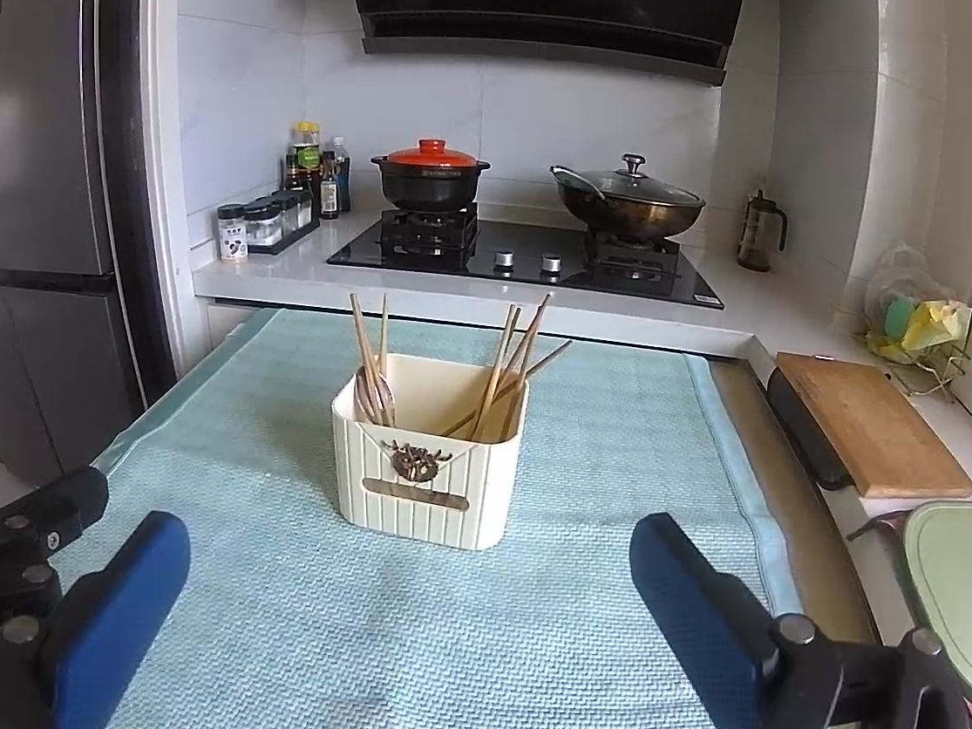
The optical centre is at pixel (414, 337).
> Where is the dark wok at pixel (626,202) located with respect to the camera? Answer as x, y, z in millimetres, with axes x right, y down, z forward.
406, -283, 908
